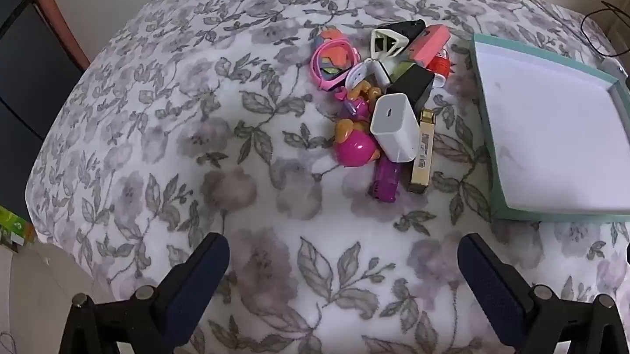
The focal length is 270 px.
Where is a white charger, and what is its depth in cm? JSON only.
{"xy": [393, 125], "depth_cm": 20.0}
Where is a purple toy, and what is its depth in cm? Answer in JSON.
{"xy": [388, 172], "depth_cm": 23.2}
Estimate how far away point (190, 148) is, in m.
0.274
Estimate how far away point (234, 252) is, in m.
0.216
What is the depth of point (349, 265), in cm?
20.6
